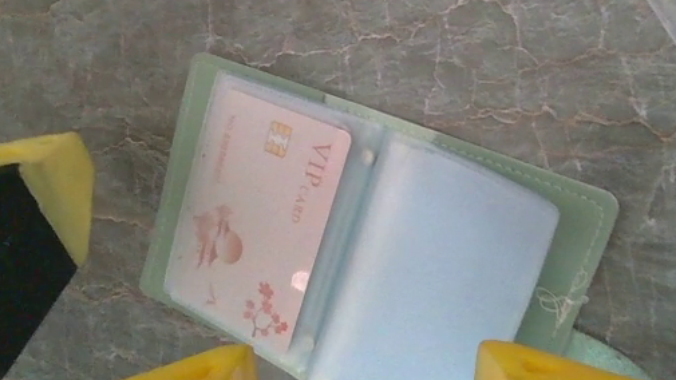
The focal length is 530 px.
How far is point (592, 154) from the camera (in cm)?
15.2
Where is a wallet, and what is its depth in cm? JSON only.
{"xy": [358, 242], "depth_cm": 17.9}
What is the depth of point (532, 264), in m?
0.152
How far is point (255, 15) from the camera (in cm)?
20.2
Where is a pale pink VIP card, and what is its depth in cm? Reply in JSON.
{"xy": [265, 178], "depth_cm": 19.0}
